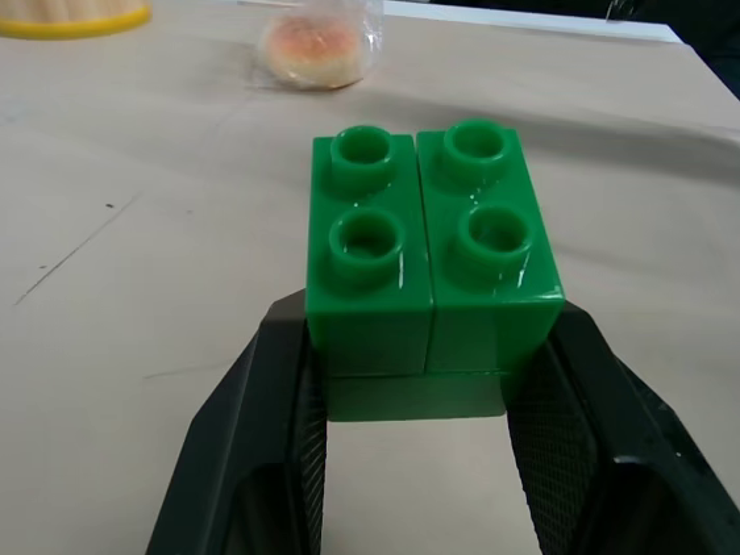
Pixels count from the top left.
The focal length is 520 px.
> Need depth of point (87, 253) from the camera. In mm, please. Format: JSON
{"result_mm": 239}
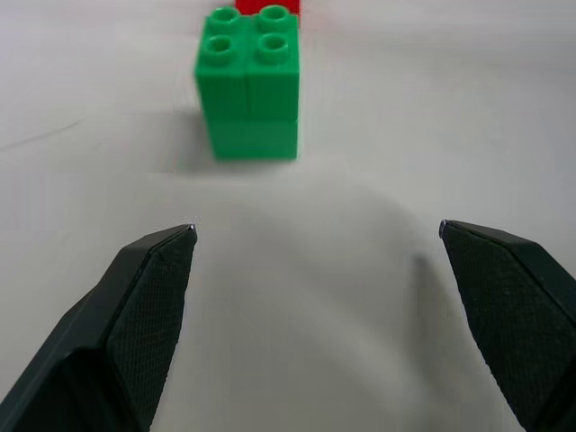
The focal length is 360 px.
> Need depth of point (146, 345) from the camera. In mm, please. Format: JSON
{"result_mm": 67}
